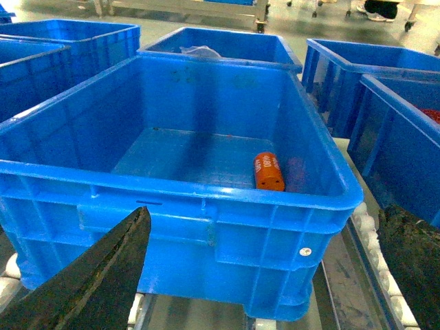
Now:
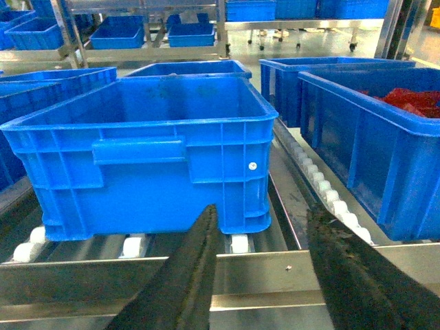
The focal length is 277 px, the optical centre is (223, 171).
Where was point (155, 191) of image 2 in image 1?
[163, 260]
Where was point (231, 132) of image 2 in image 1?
[287, 214]
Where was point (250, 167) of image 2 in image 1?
[302, 252]
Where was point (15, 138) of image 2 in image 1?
out of view
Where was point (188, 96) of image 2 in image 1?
[219, 85]
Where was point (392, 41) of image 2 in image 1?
out of view
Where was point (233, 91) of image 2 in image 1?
[276, 87]
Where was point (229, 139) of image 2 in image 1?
[282, 221]
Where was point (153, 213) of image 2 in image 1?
[159, 279]
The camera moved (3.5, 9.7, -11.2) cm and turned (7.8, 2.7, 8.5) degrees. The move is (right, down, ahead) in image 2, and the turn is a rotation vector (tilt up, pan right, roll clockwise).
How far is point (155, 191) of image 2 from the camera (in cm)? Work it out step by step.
In image 1: (163, 260)
Lens distortion: small
Without the rotation = (163, 260) rotated by (-7.8, -2.7, -8.5) degrees = (163, 315)
Parallax in y = 315 − 191 = 124 px
Pixels from centre = 315 − 171 = 144 px
Depth = (focal length × move down − pixels from centre × move ahead) ÷ parallax = (277 × 9.7 − 144 × (-11.2)) ÷ 124 = (2686.9 − (-1612.8)) ÷ 124 = 4299.7 ÷ 124 = 34.7 cm
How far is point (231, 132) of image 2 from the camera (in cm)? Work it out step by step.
In image 1: (287, 214)
Lens distortion: small
Without the rotation = (287, 214) rotated by (-7.8, -2.7, -8.5) degrees = (284, 244)
Parallax in y = 244 − 132 = 112 px
Pixels from centre = 244 − 171 = 73 px
Depth = (focal length × move down − pixels from centre × move ahead) ÷ parallax = (277 × 9.7 − 73 × (-11.2)) ÷ 112 = (2686.9 − (-817.6)) ÷ 112 = 3504.5 ÷ 112 = 31.3 cm
